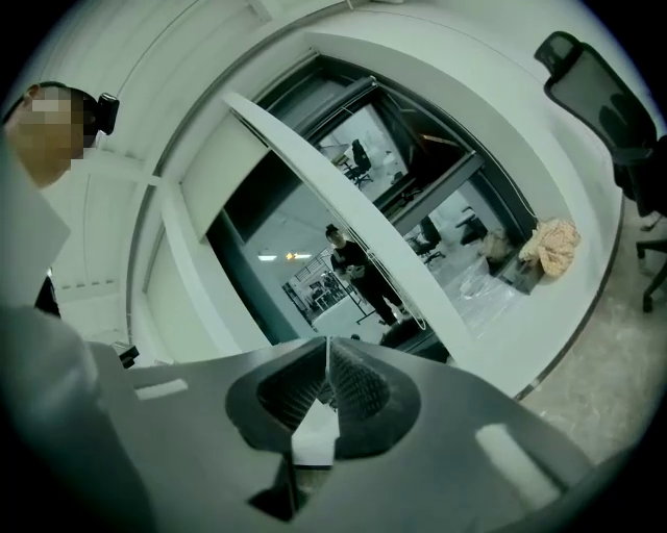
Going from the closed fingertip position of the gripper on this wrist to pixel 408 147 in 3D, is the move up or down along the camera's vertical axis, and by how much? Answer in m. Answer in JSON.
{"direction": "up", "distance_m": 0.902}

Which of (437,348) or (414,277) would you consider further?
(437,348)

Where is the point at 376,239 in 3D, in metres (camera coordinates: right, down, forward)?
(0.128, -0.065, 0.444)

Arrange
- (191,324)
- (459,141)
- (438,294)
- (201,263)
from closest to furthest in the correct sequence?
(438,294) < (459,141) < (201,263) < (191,324)

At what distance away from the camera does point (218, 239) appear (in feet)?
3.900

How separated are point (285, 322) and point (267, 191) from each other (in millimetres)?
1027

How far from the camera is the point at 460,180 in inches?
23.39

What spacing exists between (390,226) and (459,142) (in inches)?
28.98

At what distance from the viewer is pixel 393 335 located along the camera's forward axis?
0.928m

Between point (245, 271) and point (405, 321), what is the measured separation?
1212 millimetres

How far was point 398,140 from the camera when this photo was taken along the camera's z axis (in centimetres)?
94.8

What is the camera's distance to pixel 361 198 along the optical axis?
17.74 inches

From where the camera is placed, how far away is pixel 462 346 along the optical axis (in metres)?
0.383

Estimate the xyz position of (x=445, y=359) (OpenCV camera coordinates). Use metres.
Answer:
(0.470, 0.407, 0.510)

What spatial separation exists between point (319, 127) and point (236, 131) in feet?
1.799

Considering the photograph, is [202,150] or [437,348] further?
[202,150]

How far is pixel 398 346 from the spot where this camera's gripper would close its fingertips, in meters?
0.962

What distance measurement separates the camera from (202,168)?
0.829 meters

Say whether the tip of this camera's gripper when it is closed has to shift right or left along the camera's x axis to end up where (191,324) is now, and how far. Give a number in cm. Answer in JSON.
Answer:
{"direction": "left", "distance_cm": 109.6}

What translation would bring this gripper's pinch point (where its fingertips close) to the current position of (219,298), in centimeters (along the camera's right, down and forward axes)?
(-60.8, 14.3, 63.0)

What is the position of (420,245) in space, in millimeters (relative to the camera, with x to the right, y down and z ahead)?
(2036, -396, 3355)

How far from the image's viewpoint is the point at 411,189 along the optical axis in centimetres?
119.7

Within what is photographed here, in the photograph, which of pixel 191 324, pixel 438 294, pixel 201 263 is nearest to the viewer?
pixel 438 294

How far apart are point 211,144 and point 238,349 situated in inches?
53.56

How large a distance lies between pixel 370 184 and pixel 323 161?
3.479m

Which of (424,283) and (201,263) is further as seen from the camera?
(201,263)

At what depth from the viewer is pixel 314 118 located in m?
0.712
